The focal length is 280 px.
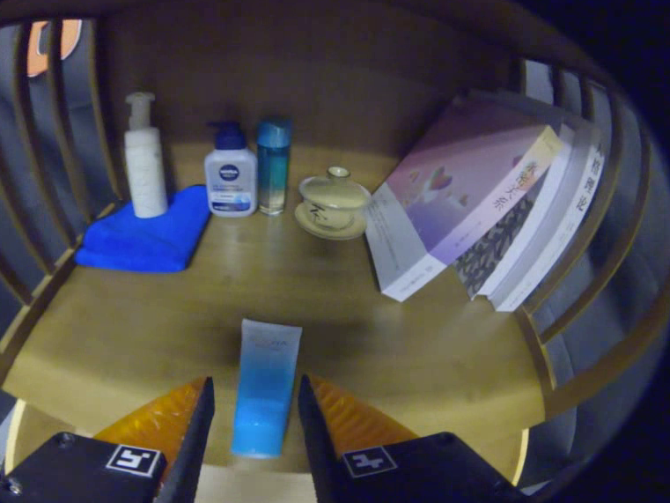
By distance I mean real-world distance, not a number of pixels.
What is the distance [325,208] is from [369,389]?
20.2cm

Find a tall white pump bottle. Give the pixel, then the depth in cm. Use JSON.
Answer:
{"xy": [144, 161], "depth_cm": 25.8}

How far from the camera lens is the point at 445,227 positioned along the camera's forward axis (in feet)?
0.743

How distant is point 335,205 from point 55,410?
33.8 centimetres

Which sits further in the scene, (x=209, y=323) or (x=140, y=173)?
(x=140, y=173)

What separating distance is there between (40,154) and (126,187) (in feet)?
0.581

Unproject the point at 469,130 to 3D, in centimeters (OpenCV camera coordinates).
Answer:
(14.4, -13.6, 23.4)

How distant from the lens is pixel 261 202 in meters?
0.344

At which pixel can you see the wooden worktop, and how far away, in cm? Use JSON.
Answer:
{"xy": [133, 342], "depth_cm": 17.2}

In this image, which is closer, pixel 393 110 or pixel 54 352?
pixel 54 352

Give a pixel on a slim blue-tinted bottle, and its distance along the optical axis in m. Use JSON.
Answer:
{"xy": [272, 166], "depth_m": 0.308}

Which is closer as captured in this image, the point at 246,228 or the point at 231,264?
the point at 231,264

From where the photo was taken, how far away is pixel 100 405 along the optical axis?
119 millimetres

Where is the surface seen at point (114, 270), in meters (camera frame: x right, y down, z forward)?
(-0.225, 0.020, 0.227)

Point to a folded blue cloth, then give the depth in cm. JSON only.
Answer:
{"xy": [144, 241], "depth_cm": 23.9}

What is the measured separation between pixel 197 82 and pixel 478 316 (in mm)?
429

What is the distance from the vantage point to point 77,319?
16.8cm

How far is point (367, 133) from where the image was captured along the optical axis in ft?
1.046

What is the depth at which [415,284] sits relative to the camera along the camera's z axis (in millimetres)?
256

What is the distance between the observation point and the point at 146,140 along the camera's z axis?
0.244m

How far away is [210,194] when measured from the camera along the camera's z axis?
307mm

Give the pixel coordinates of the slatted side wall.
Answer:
(17, 166)

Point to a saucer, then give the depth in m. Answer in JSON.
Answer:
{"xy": [342, 232], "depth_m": 0.321}
